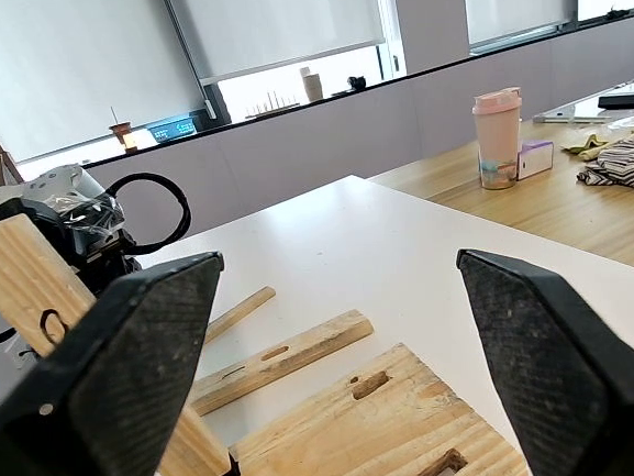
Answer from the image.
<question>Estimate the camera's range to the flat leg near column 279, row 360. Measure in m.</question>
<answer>Around 0.363m.</answer>
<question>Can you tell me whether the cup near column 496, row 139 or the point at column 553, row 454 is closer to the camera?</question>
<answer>The point at column 553, row 454 is nearer the lens.</answer>
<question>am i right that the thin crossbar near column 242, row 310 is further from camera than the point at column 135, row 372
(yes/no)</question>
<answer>Yes</answer>
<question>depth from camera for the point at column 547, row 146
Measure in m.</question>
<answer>0.680m or so.</answer>
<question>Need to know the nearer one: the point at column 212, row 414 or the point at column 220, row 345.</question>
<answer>That's the point at column 212, row 414.</answer>
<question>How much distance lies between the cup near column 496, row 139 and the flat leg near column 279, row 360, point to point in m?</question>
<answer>Around 0.590m, point to point.</answer>
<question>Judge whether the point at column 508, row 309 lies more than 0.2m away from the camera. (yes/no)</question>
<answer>No</answer>
